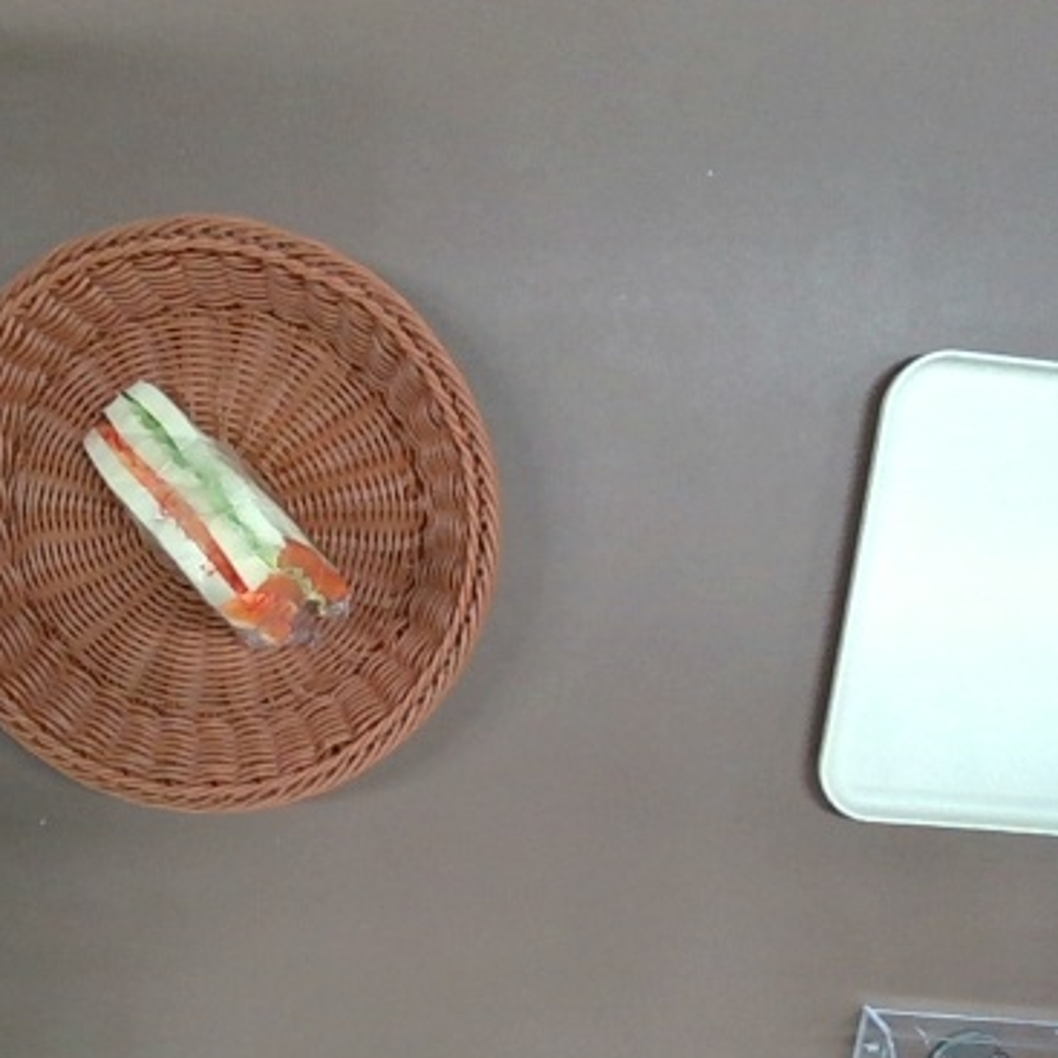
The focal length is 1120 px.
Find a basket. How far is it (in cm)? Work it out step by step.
Location: (295, 356)
Opposite edges: (203, 217), (203, 808)
Apparent size = 808 - 217 = 591 px
Physical size ≈ 28.9 cm
Distance from the camera = focal length × physical size / apparent size = 1120 × 28.9 / 591 = 54.8 cm
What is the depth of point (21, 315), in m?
0.53
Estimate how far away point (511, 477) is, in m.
0.61
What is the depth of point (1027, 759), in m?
0.65
